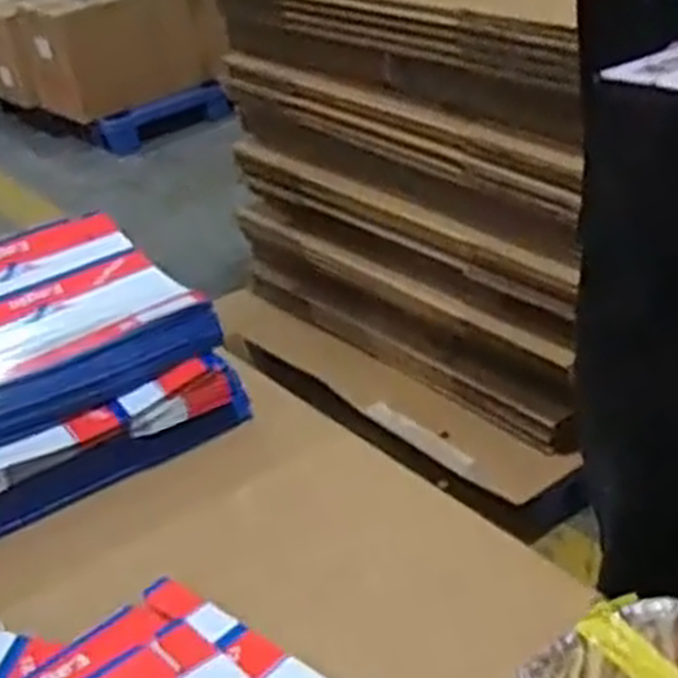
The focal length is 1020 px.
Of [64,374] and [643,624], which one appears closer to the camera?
[643,624]

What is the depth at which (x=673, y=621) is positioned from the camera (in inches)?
22.64

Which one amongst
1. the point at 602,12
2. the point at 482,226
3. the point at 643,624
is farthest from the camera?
the point at 482,226

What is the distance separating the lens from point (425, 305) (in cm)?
209.7

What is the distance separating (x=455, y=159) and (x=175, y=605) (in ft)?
3.946

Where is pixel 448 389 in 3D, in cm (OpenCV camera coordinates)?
(22.7, 10.4, 209.7)

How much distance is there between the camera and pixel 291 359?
2.466 meters

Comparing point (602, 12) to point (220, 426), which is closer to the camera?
point (602, 12)

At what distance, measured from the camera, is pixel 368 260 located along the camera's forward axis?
2189mm

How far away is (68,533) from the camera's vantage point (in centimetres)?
87.0

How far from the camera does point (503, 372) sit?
196.1cm

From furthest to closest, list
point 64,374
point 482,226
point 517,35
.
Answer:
1. point 482,226
2. point 517,35
3. point 64,374

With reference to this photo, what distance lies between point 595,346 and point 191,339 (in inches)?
15.16

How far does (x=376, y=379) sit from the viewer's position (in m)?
2.210

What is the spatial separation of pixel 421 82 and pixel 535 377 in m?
0.583

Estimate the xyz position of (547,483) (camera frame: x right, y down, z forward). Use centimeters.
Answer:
(38.7, 26.9, 186.6)

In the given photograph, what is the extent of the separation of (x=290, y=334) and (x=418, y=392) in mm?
473

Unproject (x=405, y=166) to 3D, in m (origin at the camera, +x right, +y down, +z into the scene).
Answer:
(0.124, -0.315, 1.893)

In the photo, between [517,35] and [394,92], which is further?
[394,92]

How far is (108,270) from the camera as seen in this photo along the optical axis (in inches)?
42.84

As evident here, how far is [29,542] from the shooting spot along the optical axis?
86.4 centimetres

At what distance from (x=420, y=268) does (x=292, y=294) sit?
1.719 ft

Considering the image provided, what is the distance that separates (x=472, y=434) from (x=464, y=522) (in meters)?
1.201
